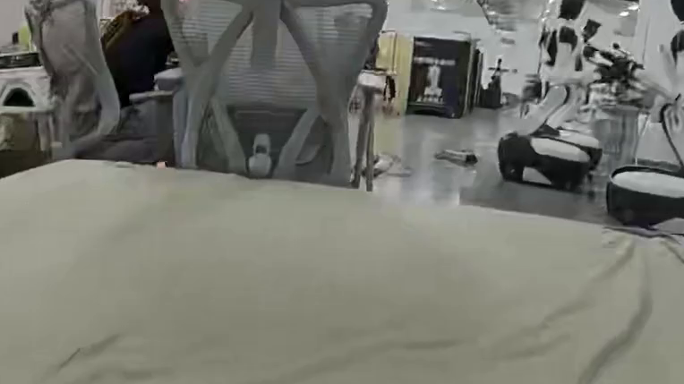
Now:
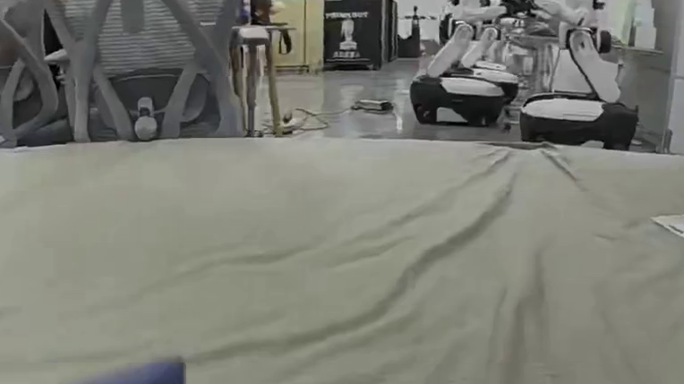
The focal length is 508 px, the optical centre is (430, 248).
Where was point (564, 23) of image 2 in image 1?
[660, 97]
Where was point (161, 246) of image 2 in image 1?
[311, 314]
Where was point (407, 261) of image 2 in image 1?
[576, 365]
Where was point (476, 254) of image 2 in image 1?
[637, 361]
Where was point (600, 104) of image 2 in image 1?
out of view
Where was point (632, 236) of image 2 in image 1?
out of view
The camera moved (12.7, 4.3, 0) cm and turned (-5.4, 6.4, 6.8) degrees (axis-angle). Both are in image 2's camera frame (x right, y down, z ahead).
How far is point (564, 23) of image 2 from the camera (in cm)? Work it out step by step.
In image 1: (660, 97)
Lens distortion: too large to triangulate
Estimated depth: about 271.7 cm
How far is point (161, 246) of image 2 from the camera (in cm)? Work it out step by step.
In image 1: (311, 314)
Lens distortion: too large to triangulate
Estimated depth: about 54.5 cm
